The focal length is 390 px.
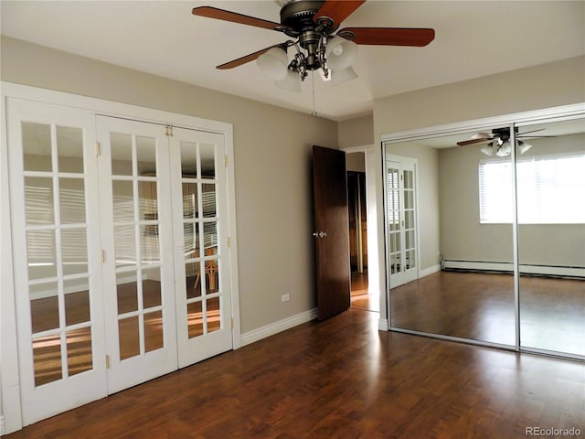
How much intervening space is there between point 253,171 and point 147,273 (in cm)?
157

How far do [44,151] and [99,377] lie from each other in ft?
5.61

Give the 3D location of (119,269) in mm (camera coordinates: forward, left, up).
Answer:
(3068, 1380, -397)

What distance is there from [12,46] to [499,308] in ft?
15.0

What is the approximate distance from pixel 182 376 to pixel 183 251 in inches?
42.4

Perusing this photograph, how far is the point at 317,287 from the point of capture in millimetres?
4859

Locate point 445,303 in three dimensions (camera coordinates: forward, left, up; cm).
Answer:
(414, -165, -90)

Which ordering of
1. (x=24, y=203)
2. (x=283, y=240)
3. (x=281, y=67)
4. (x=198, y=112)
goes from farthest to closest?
(x=283, y=240) > (x=198, y=112) > (x=24, y=203) > (x=281, y=67)

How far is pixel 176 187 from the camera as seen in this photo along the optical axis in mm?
3443

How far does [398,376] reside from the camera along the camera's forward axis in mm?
3135

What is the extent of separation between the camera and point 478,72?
3547 mm

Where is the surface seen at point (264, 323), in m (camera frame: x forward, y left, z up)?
(4.27, 0.31, -1.15)

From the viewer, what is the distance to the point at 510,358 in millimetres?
3455

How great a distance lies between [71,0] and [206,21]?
733 millimetres

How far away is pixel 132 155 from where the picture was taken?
10.4 feet

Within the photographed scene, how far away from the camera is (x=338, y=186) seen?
512cm

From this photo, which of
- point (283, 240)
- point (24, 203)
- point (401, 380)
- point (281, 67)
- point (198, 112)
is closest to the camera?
point (281, 67)

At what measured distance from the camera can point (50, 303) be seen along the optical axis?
2.70 meters

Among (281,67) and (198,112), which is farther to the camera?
(198,112)

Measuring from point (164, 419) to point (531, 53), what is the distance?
3.91 m

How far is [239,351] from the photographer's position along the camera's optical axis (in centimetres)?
385

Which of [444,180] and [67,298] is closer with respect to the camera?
[67,298]

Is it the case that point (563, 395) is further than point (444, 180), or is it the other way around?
point (444, 180)
